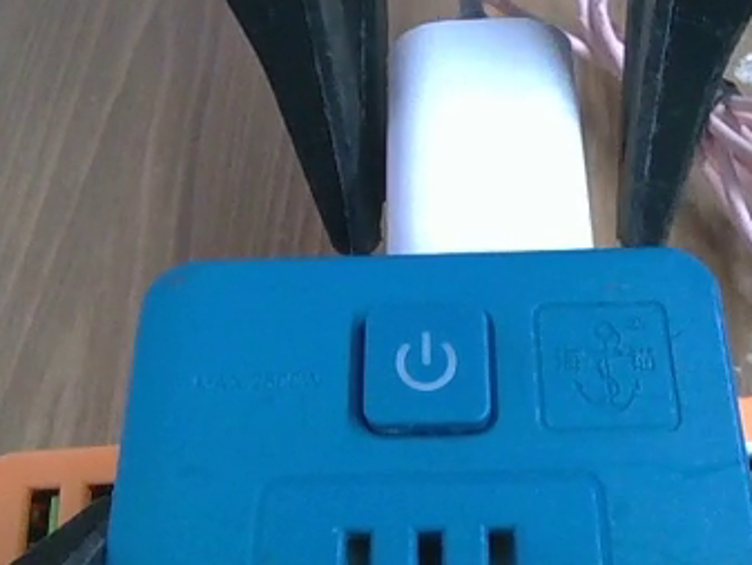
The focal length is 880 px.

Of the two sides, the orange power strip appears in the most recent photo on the left.
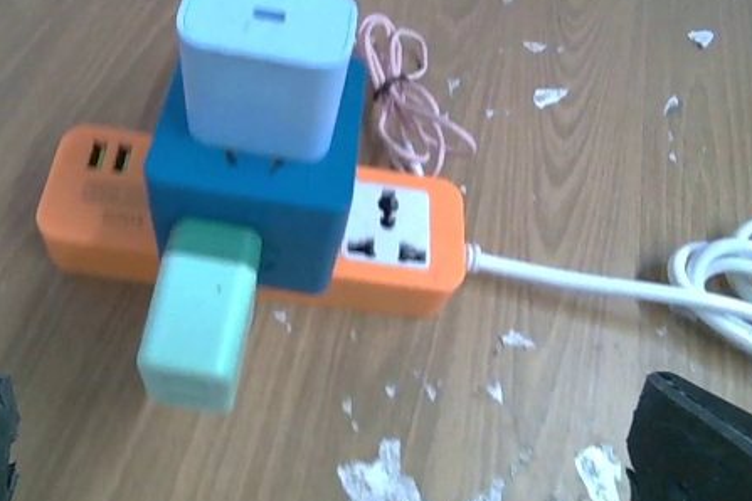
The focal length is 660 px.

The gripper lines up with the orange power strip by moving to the left.
